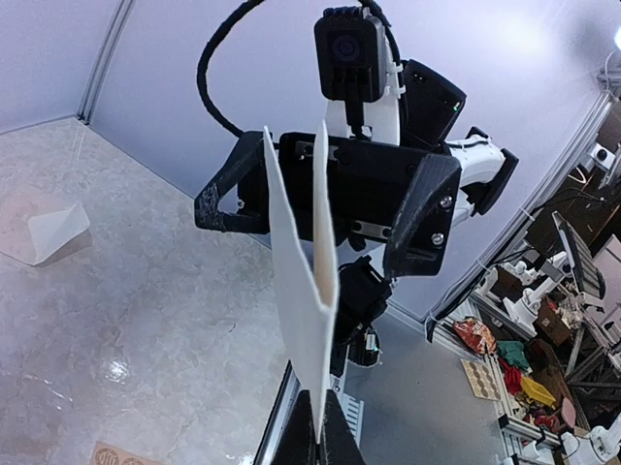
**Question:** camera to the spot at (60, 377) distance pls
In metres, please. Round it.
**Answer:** Approximately 0.27 m

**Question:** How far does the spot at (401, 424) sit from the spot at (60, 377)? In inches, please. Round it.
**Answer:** Approximately 19 in

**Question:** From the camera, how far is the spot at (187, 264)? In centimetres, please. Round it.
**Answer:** Approximately 53 cm

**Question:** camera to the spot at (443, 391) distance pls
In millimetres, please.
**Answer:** Approximately 609 mm

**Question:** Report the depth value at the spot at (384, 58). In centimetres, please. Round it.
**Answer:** Approximately 17 cm

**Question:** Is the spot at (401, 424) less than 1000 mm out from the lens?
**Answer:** Yes

